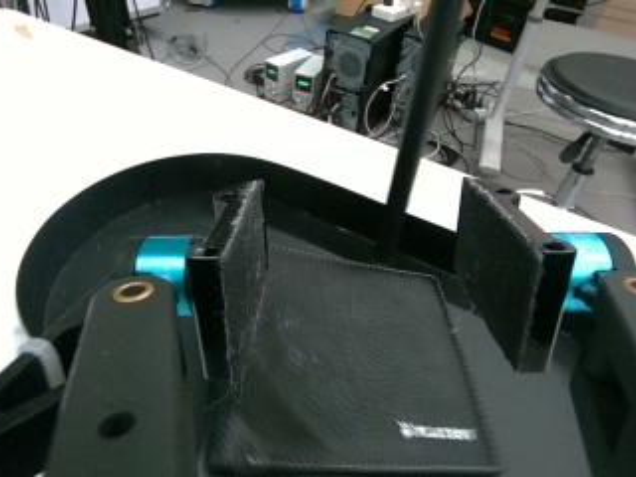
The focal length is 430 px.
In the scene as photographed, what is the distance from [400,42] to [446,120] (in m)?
0.374

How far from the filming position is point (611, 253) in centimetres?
8.1

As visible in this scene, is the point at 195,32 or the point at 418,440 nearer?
the point at 418,440

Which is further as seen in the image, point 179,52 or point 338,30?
point 179,52

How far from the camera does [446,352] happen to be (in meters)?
0.189

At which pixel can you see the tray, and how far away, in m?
[54,259], 0.216 m

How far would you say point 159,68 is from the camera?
1.348 ft

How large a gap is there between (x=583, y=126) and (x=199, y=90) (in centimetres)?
71.2

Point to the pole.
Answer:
(420, 120)

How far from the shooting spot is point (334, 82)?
1463mm

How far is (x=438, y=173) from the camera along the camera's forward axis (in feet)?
1.151

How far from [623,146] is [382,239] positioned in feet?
6.165

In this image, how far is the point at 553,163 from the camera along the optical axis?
1.553 m

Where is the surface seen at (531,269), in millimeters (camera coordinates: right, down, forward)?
(39, 6, 79)

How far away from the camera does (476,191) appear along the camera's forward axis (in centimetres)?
10.6

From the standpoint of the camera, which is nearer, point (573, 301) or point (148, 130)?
point (573, 301)

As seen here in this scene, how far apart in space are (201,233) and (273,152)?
0.102 metres

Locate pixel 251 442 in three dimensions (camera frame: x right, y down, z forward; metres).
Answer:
(-0.024, 0.075, 0.158)

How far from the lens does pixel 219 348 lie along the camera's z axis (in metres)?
0.085

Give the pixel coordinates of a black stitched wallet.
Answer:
(352, 366)
